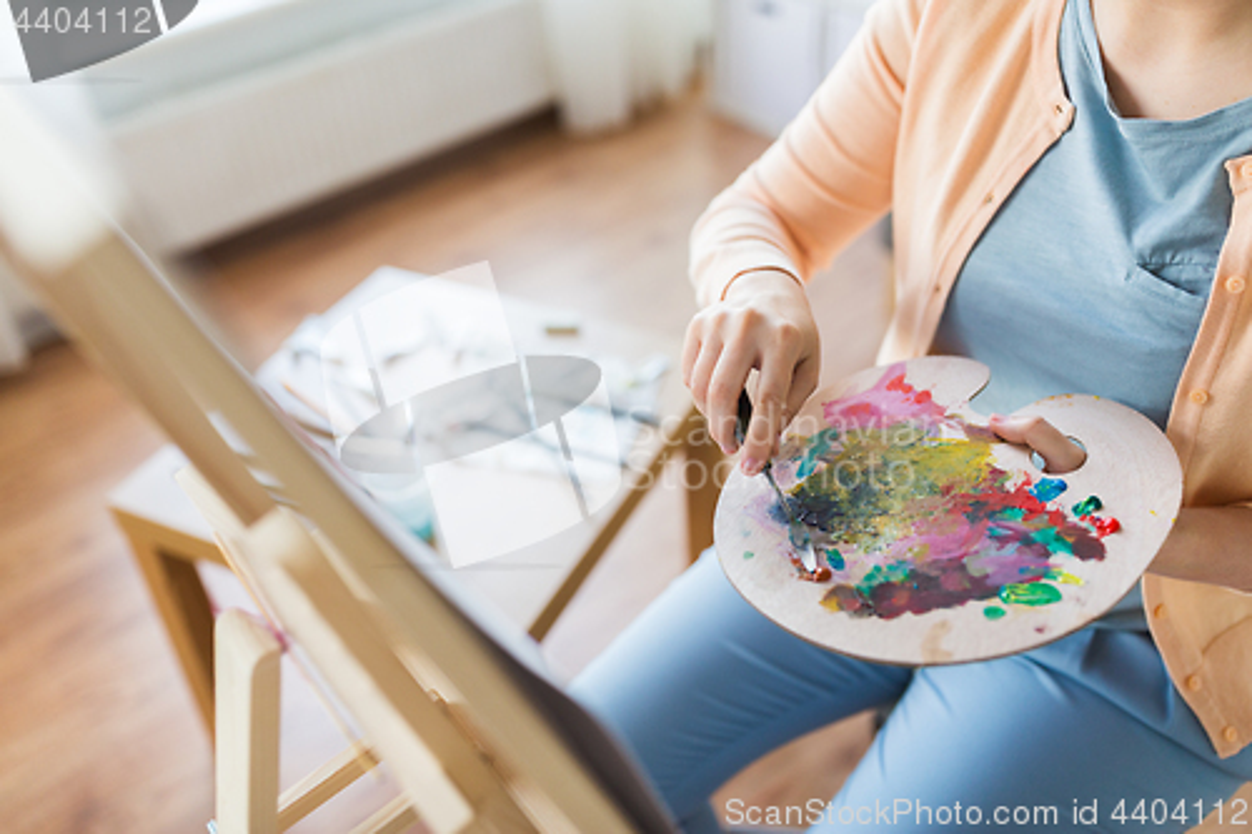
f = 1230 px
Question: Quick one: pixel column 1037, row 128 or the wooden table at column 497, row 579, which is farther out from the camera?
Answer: wooden table at column 497, row 579

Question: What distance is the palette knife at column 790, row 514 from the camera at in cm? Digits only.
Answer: 72.2

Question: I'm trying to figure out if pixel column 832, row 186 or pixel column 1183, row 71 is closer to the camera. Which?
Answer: pixel column 1183, row 71

